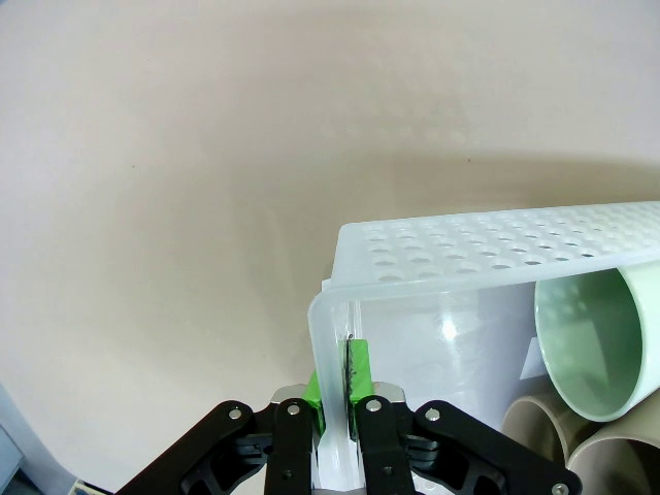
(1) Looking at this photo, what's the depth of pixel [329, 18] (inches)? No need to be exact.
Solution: Roughly 6 in.
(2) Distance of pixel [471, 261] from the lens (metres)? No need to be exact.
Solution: Roughly 0.11 m.
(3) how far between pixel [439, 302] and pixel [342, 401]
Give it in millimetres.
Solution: Roughly 112 mm.
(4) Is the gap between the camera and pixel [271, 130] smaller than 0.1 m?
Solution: No.
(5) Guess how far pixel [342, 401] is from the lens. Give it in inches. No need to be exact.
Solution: Roughly 4 in.
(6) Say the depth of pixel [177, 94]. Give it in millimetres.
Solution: Roughly 174 mm.
